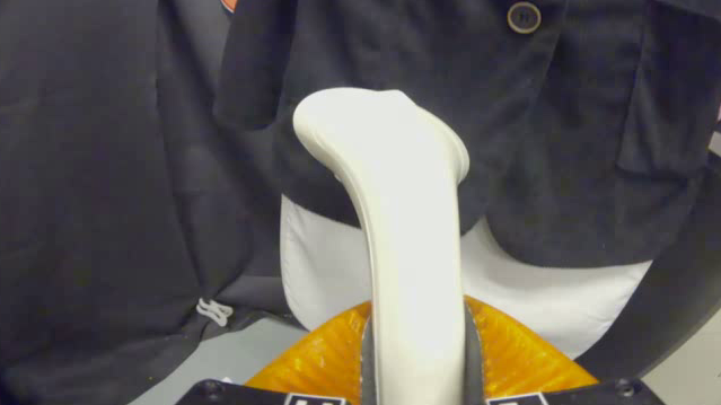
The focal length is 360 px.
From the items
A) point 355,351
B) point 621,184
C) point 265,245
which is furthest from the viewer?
point 265,245

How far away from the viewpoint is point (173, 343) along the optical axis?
102.6cm

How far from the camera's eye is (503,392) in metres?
0.075

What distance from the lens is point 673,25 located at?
146mm

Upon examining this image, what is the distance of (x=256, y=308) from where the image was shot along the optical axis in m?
1.215

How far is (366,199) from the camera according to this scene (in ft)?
0.422

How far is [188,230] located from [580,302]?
1.013m

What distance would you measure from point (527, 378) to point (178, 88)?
94.8 centimetres

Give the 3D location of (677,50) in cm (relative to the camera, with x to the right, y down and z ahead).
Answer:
(21.2, -11.3, 15.3)

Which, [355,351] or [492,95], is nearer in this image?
[355,351]

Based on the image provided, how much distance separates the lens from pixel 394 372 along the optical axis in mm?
98

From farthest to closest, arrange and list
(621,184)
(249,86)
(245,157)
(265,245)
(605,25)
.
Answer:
1. (265,245)
2. (245,157)
3. (249,86)
4. (621,184)
5. (605,25)

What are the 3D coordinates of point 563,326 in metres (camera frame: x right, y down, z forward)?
(0.173, 0.136, 0.272)

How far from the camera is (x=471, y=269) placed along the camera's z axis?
0.260 meters

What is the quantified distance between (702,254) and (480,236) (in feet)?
0.703

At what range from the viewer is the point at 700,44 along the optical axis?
0.142 metres

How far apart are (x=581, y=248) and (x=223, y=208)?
3.265ft

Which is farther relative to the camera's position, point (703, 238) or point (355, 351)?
point (703, 238)

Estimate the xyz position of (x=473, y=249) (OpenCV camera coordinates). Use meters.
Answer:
(0.079, 0.040, 0.251)

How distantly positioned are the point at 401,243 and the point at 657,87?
215mm

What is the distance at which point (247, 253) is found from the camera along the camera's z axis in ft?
3.867

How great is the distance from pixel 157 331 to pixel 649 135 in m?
1.326

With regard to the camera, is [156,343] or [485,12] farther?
[156,343]
